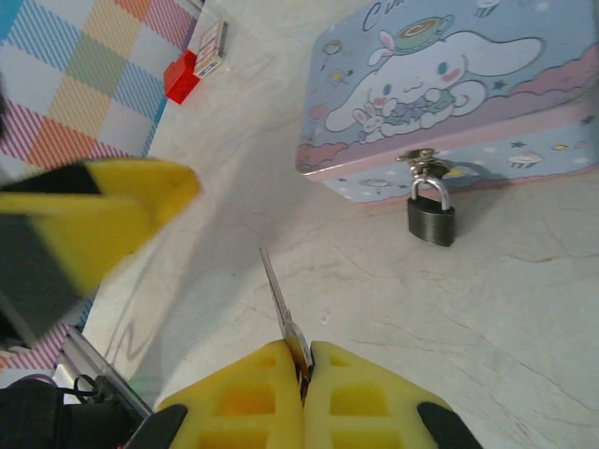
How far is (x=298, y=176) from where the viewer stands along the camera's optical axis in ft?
1.24

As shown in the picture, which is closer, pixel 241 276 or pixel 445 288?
pixel 445 288

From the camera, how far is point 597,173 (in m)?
0.20

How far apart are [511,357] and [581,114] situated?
5.13 inches

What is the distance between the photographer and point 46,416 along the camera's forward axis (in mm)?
374

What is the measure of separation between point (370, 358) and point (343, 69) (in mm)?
208

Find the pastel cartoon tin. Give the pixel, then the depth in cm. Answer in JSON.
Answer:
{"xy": [440, 84], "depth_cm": 20.3}

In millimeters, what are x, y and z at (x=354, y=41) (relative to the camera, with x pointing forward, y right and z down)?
(263, 43, -133)

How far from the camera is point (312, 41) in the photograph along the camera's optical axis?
17.19 inches

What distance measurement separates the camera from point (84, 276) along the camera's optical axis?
0.13 metres

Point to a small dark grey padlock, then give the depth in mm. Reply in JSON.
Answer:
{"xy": [430, 217], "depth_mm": 234}

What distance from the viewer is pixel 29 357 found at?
653mm

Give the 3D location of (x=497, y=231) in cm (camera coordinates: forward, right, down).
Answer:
(22.9, 12.7, 0.4)

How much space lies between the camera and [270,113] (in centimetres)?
44.8

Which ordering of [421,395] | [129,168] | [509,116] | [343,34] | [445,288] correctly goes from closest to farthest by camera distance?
[421,395], [509,116], [129,168], [445,288], [343,34]

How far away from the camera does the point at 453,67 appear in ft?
0.66

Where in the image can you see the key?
[281, 304]

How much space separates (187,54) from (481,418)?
654 millimetres

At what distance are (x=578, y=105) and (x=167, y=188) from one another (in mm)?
200

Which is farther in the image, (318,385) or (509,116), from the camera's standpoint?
(509,116)
